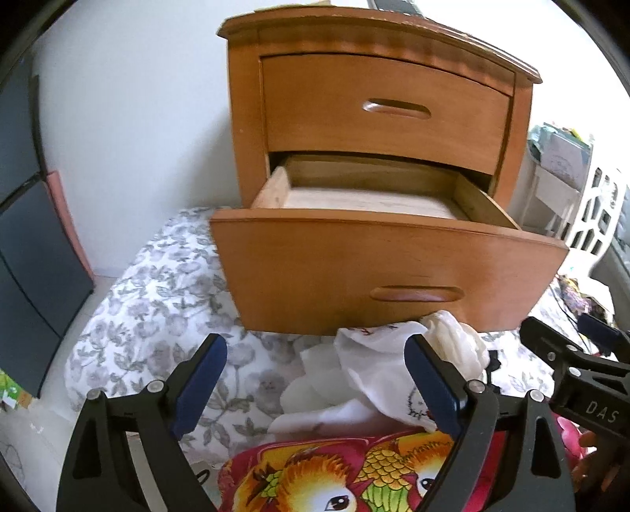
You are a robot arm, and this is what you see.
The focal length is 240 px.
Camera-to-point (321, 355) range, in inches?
10 inches.

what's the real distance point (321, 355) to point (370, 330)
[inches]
3 inches.

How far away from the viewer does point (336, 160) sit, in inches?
17 inches.

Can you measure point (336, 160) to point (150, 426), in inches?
18 inches.

